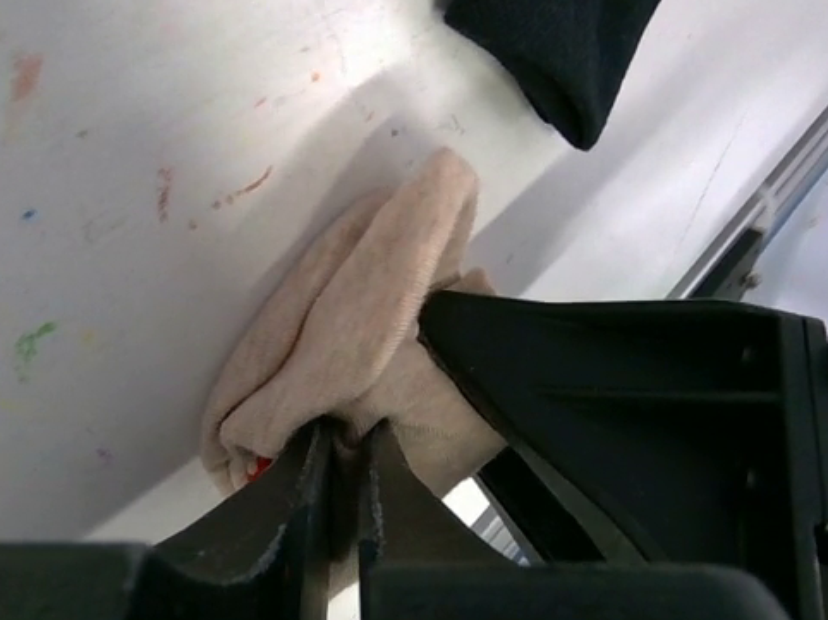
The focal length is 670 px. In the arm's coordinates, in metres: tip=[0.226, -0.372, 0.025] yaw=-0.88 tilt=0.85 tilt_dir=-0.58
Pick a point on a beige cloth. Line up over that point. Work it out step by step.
Beige cloth: pixel (332, 347)
Spot straight below the gripper: (297, 391)
Offset right in the image ≈ -0.002 m
Offset up in the image ≈ 0.023 m
Image right, in the arm's axes = (cos(yaw), sin(yaw)) = (cos(-0.88), sin(-0.88)) = (0.637, -0.771)
Image up, in the arm's axes = (-sin(yaw), cos(yaw)) = (0.771, 0.637)
Move = offset right · image right + offset up · image up = -0.002 · (0.637, -0.771) + 0.023 · (0.771, 0.637) = (0.016, 0.016) m
Goal = tip + move = (0.226, -0.372) + (0.016, 0.016) = (0.242, -0.356) m
Distance to move = √(0.016² + 0.016²) = 0.023 m
Lined up before moving (within 0.02 m)? 0.023 ≥ 0.02, so no
